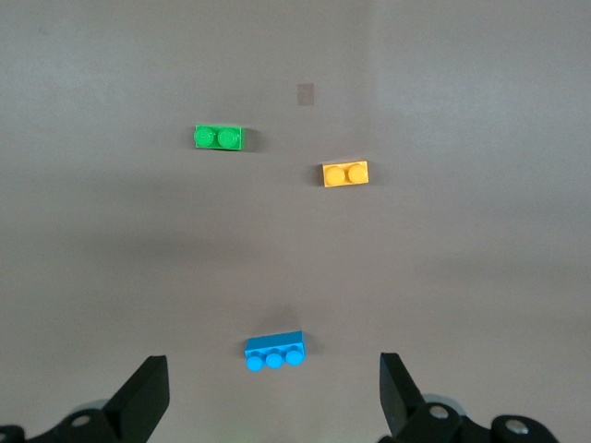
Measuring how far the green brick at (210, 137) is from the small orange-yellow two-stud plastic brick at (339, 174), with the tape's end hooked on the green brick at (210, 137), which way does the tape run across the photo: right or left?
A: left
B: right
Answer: B: right
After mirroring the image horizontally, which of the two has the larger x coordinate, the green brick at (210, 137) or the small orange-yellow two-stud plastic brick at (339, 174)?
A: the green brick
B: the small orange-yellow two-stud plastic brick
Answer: A: the green brick
